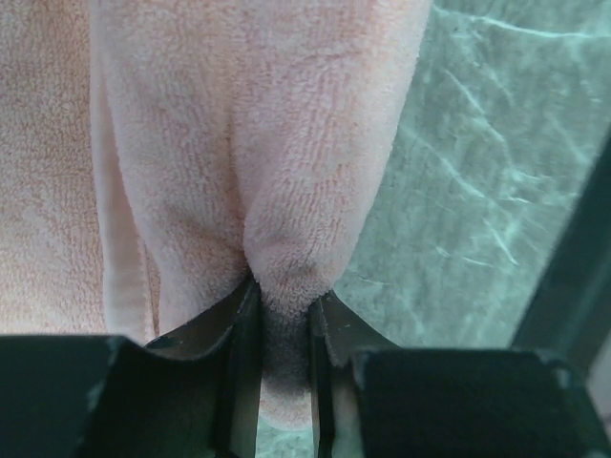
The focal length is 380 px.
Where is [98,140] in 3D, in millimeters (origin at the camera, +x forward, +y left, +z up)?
(110, 61, 27)

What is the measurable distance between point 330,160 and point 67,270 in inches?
3.73

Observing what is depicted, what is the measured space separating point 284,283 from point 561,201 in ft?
0.668

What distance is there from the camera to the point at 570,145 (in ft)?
0.696

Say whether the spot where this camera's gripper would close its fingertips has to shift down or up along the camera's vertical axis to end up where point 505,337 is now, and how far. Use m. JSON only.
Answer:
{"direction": "down", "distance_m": 0.059}

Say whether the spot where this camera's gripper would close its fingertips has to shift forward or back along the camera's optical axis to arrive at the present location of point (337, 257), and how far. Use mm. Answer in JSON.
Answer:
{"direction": "back", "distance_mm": 29}

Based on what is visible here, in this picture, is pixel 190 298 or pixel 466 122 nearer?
pixel 190 298

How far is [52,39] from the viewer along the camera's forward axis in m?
0.098

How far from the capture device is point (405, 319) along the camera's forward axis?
0.716 feet

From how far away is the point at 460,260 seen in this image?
0.216 meters

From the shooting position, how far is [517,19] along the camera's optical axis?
166 mm

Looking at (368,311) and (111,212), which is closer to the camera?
(111,212)

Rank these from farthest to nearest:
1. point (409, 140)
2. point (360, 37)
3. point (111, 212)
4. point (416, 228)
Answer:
point (416, 228) > point (409, 140) > point (111, 212) > point (360, 37)

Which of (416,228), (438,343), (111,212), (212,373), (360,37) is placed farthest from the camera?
(438,343)

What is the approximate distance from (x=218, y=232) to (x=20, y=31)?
73mm

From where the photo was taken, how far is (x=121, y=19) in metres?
0.093

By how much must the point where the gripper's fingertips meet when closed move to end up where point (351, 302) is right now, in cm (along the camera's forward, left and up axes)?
(4.8, -3.1, -2.0)

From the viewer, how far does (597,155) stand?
224mm

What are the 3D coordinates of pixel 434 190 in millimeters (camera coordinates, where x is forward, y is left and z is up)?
(188, -66, 21)

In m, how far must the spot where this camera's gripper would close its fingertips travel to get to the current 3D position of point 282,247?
0.038

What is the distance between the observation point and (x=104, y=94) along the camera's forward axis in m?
0.106

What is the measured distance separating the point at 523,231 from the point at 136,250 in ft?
0.708

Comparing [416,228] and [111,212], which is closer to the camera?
[111,212]

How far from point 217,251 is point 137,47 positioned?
6.2 cm

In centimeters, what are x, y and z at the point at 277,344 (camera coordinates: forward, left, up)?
(12.3, 0.9, -3.7)

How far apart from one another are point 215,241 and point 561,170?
0.686ft

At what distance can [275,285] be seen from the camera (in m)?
0.117
